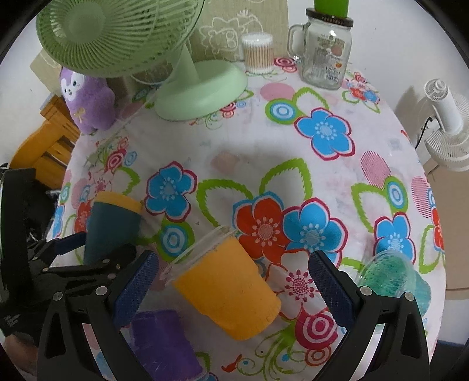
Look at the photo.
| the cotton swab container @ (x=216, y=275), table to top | 6.9 cm |
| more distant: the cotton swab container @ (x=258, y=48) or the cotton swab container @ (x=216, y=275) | The cotton swab container @ (x=258, y=48) |
